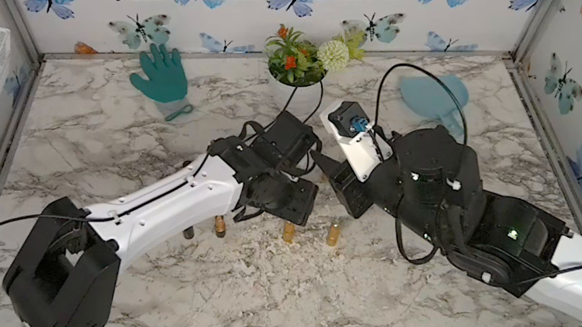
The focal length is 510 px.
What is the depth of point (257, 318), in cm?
85.1
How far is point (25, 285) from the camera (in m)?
0.487
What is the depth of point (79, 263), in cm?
44.9
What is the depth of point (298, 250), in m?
0.927
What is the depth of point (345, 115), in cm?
54.5
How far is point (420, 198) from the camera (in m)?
0.500
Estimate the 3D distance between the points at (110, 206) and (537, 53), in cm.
110.9
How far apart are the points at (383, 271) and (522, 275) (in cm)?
45.7
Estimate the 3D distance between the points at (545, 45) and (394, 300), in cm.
73.8
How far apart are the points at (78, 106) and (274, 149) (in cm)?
64.6
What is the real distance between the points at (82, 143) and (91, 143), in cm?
1.8
